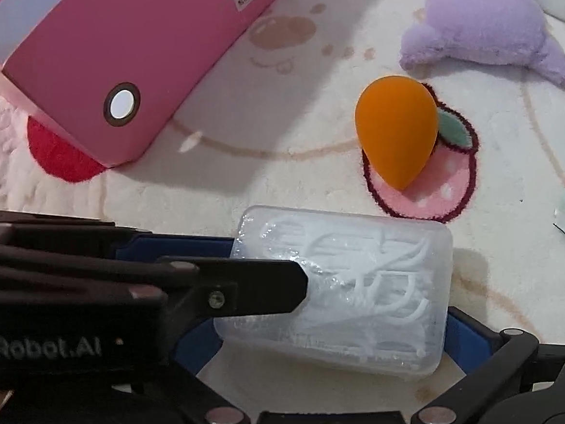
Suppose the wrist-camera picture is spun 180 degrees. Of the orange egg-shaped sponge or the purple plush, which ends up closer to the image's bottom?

the purple plush

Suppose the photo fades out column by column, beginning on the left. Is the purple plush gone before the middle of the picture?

no

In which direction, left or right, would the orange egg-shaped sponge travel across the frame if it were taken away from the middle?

right

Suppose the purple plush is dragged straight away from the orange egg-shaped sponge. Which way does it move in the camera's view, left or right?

right

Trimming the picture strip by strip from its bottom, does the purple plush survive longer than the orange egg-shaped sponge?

yes

